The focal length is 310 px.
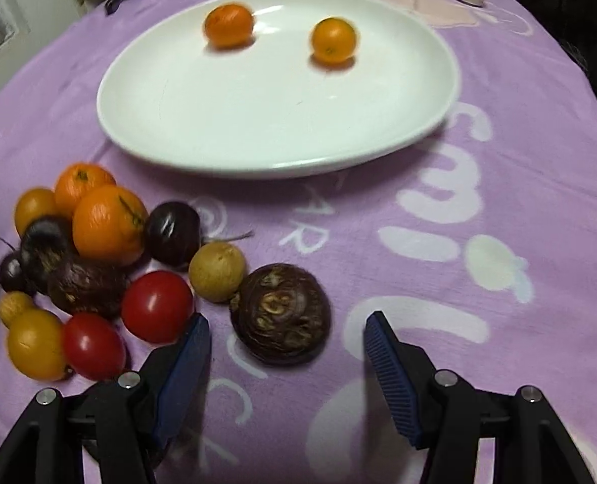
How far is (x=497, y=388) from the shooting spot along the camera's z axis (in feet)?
0.349

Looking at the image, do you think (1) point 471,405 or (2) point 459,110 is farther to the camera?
(2) point 459,110

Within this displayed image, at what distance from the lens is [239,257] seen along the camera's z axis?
12.8cm

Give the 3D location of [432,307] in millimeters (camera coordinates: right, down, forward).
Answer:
(60, 29, 127)

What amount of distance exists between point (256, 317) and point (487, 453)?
11.7cm

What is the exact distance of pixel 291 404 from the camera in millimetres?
112

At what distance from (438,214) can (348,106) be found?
88mm

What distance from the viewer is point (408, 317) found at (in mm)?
127

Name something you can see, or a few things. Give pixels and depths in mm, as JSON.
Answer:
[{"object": "white plate", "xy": [274, 122], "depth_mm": 176}, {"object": "big dark brown fruit", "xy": [280, 314], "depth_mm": 111}]

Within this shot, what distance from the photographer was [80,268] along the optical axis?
0.355 feet

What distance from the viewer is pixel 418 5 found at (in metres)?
0.292

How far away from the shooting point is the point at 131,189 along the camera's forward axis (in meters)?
0.163

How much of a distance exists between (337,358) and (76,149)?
0.224m

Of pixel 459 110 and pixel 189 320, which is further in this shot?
pixel 459 110

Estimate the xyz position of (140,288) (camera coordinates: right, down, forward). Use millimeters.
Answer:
(-62, 19, 110)

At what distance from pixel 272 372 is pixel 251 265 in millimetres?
49

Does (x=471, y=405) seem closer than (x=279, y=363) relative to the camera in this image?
Yes

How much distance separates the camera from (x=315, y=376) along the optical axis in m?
0.118
